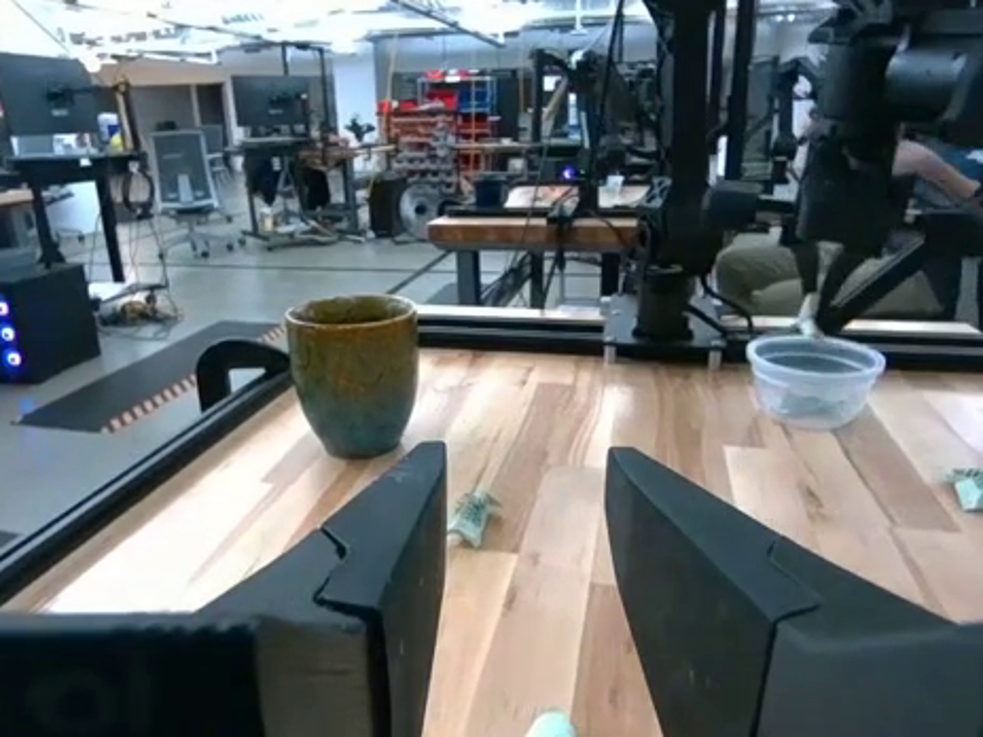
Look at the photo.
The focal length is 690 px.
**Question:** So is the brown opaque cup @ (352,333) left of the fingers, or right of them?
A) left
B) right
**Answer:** A

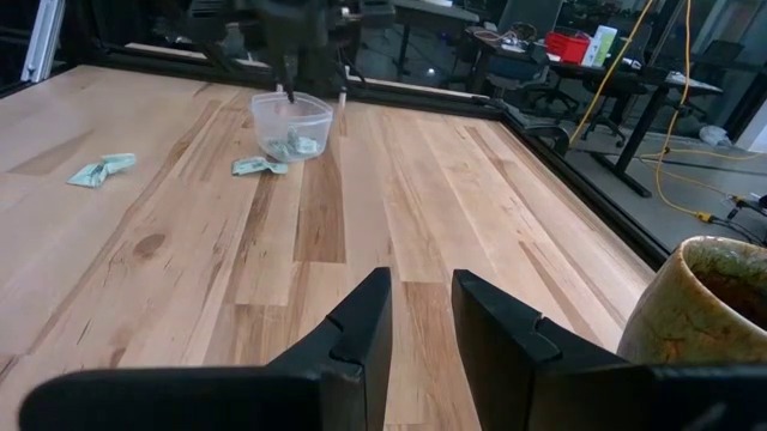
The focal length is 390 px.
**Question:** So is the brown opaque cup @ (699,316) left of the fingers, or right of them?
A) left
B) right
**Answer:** B

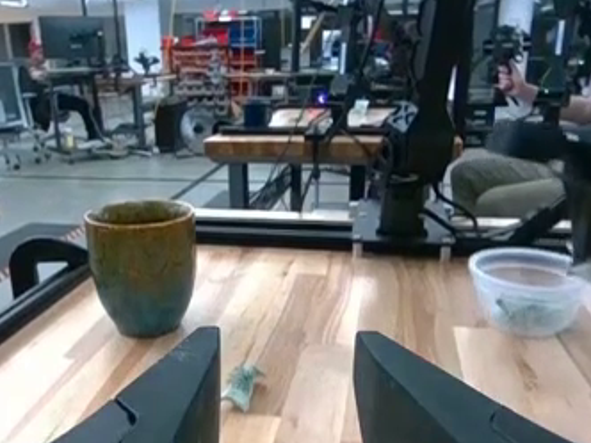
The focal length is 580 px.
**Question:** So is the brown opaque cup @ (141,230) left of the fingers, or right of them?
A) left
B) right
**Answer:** A

